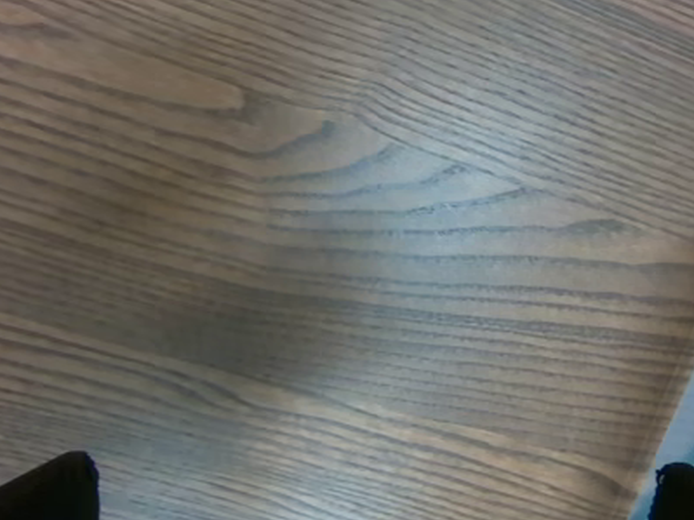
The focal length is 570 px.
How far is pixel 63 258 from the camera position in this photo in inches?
9.82

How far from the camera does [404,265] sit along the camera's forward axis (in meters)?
0.26

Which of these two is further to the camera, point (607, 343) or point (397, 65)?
point (607, 343)

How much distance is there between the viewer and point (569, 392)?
0.28 m

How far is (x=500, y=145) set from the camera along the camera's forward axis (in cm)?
25.7

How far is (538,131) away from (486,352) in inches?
4.20

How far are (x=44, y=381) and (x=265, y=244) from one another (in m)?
0.12

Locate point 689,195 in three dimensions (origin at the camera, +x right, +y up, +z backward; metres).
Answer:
(0.168, 0.032, -0.267)

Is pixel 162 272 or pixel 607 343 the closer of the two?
pixel 162 272

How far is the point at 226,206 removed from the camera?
25.2 centimetres

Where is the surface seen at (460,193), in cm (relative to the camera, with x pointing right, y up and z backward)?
(5.2, 3.0, -25.9)

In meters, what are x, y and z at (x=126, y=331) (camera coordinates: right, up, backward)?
(-0.098, -0.032, -0.256)

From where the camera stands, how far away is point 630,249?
0.880ft

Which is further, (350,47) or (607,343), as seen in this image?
(607,343)

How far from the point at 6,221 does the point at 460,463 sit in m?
0.23

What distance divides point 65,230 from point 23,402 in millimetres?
80

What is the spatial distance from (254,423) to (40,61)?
0.18 meters

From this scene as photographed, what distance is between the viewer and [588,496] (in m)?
0.28

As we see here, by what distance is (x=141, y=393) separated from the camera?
0.26 meters

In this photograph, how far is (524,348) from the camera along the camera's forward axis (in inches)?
10.66

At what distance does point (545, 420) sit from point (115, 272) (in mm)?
216
